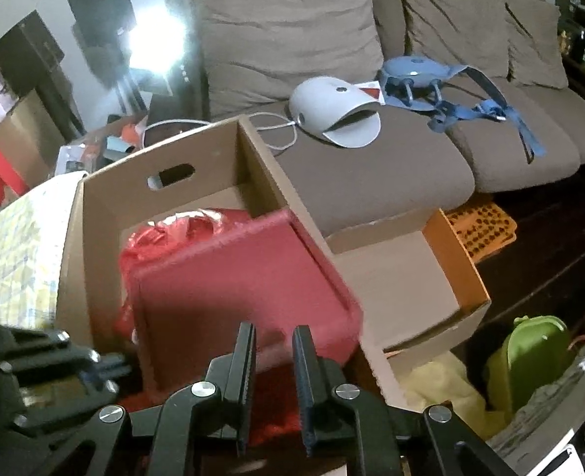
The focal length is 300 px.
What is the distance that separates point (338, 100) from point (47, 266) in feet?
1.92

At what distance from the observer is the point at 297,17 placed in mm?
665

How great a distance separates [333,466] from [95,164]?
2.746ft

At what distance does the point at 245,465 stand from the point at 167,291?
0.592 feet

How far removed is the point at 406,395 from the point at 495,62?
1.20 m

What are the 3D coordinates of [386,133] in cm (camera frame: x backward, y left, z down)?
(-65.5, -22.1, -24.2)

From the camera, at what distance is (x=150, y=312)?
15.9 centimetres

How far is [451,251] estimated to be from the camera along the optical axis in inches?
23.96

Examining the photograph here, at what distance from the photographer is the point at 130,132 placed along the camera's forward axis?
714 mm

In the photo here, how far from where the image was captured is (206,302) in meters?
0.16

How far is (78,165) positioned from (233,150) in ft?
1.91

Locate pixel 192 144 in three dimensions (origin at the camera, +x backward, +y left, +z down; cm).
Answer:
(-36.0, 12.6, -12.1)

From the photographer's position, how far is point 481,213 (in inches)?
33.25

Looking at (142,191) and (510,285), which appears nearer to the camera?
(142,191)

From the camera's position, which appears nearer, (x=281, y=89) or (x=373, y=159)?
(x=373, y=159)

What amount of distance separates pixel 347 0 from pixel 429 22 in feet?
1.02

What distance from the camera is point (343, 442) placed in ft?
0.21

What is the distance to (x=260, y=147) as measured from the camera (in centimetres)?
31.0

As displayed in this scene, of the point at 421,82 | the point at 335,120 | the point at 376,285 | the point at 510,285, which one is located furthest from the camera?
the point at 510,285

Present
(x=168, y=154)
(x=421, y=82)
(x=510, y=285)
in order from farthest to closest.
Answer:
1. (x=510, y=285)
2. (x=421, y=82)
3. (x=168, y=154)

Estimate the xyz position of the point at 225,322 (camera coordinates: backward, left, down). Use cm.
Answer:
(-15.5, 3.5, 4.5)

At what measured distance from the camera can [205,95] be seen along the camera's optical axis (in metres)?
0.62

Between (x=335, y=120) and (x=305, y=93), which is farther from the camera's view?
(x=305, y=93)
